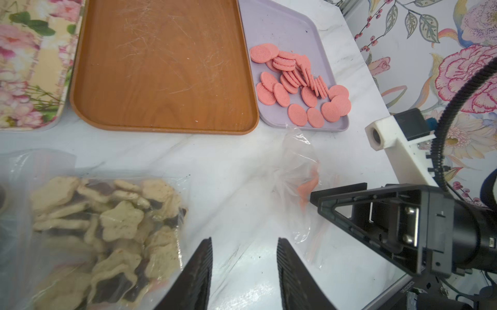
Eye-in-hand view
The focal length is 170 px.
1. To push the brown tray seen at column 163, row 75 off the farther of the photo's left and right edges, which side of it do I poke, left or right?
left
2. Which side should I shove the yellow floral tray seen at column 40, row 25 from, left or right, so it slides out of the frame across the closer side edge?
right
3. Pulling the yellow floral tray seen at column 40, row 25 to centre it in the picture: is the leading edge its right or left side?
right
